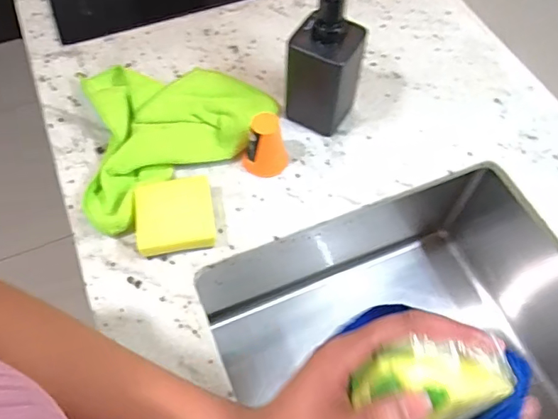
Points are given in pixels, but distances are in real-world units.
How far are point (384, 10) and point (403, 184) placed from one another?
1.025 ft

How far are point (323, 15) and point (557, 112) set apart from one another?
1.132ft

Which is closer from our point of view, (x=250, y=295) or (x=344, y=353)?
(x=344, y=353)

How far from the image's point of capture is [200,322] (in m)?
0.48

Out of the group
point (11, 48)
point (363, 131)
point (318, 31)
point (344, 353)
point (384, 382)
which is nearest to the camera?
point (384, 382)

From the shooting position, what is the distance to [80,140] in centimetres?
59.6

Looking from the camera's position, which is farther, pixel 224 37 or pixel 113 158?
pixel 224 37

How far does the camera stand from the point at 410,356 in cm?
23.1

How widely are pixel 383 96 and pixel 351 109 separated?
0.05 metres

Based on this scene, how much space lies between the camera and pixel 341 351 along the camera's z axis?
267 millimetres

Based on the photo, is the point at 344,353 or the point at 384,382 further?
the point at 344,353

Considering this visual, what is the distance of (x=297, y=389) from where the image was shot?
0.872 feet

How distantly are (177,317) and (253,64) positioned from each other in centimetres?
35.9

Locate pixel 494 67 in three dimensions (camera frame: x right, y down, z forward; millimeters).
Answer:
(287, -189, 662)

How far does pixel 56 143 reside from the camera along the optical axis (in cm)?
59.3

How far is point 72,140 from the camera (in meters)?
0.60

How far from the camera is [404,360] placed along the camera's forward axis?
0.23 meters

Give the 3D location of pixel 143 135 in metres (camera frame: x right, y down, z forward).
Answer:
(-0.154, -0.084, 0.563)

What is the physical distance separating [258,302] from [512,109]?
0.42 m

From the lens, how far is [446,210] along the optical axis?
71.8cm

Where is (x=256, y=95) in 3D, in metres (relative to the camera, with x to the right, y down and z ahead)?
(-0.028, -0.142, 0.619)

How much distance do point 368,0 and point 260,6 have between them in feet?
0.52

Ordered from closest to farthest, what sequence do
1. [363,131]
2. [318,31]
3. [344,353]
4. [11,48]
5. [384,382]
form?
[384,382]
[344,353]
[318,31]
[363,131]
[11,48]
